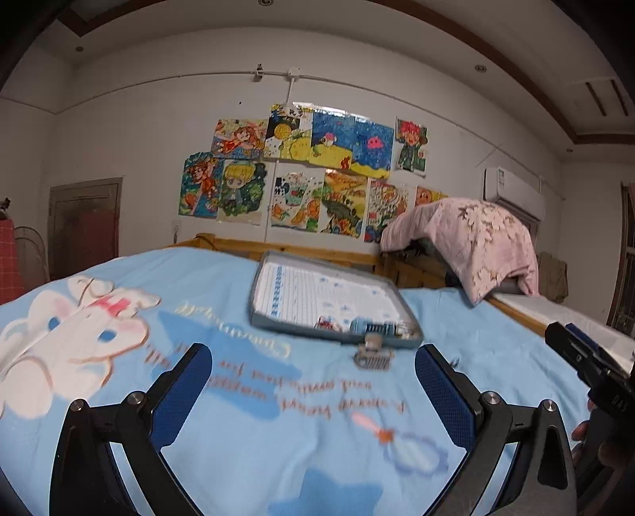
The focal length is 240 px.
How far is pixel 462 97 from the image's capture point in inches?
49.25

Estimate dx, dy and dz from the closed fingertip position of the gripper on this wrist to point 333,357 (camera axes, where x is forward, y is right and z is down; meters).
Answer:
(0.248, 0.031, 0.094)

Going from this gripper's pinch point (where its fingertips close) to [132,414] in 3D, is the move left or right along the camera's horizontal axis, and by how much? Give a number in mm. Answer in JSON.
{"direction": "left", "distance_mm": 56}

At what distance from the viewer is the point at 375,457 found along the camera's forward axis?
0.595 feet

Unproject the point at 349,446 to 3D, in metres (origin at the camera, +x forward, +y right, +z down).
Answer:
(0.197, 0.035, 0.166)

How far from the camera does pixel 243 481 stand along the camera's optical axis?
139mm

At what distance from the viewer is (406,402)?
0.28 meters

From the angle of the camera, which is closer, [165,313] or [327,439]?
[327,439]

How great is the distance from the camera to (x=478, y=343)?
41.8 centimetres

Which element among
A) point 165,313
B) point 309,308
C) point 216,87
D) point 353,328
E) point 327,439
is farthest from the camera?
point 216,87

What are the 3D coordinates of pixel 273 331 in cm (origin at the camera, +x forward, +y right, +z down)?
(41.1, -7.0, 9.4)

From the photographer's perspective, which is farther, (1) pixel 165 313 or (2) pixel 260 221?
(2) pixel 260 221

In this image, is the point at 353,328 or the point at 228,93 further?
the point at 228,93

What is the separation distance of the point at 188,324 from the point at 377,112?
154.5 cm

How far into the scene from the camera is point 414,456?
180 millimetres

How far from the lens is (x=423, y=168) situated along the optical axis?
1359 mm

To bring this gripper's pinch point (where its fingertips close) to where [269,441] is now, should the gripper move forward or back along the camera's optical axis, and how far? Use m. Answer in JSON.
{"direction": "forward", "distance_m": 0.057}

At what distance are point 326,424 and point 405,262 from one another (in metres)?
1.14

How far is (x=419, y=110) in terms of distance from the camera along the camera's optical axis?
125.8 cm

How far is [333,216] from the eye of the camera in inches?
53.84

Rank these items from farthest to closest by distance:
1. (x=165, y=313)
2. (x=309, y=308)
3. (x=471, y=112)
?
(x=471, y=112), (x=309, y=308), (x=165, y=313)

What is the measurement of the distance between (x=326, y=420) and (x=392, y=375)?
0.518 feet

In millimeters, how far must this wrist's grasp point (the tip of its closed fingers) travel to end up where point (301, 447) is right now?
140

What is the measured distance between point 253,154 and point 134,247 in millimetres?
942

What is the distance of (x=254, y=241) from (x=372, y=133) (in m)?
0.96

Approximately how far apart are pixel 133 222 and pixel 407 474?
1.69 meters

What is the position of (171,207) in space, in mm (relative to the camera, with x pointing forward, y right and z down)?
(1228, -843, -411)
